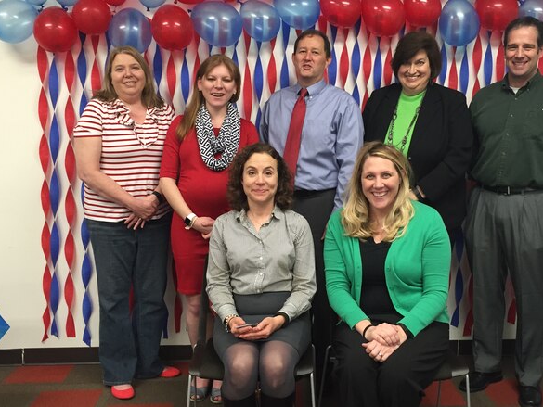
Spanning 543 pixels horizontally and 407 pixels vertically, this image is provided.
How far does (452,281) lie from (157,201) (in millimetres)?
1618

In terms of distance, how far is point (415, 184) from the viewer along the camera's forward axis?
2.63m

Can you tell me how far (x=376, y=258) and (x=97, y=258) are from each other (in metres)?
1.35

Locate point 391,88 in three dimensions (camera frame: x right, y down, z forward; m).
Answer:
(0.56, -0.54, 2.81)

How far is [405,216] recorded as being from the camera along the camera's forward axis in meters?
2.22

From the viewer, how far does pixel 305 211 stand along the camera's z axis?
2672 millimetres

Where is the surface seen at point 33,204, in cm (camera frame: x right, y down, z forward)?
(-123, 0, 317)

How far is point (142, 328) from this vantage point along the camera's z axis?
2.98 m

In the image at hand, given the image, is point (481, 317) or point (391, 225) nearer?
point (391, 225)

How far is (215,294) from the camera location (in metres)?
2.29

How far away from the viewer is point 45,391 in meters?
2.91

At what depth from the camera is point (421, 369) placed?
6.73 ft

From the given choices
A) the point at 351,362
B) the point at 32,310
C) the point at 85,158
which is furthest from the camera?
the point at 32,310

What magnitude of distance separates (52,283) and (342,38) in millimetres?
1975

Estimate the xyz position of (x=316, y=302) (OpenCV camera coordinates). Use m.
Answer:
(0.20, 0.44, 2.68)

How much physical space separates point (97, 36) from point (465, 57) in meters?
1.86

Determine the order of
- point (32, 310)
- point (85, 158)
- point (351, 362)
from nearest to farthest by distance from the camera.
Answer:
1. point (351, 362)
2. point (85, 158)
3. point (32, 310)

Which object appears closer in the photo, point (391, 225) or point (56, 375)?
point (391, 225)

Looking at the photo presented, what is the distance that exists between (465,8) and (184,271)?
1.81 meters

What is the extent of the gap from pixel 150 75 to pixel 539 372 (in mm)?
2266

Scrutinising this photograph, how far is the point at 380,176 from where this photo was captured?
2.19 metres

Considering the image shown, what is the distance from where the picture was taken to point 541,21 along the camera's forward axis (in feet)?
8.95

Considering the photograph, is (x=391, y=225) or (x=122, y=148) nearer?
(x=391, y=225)
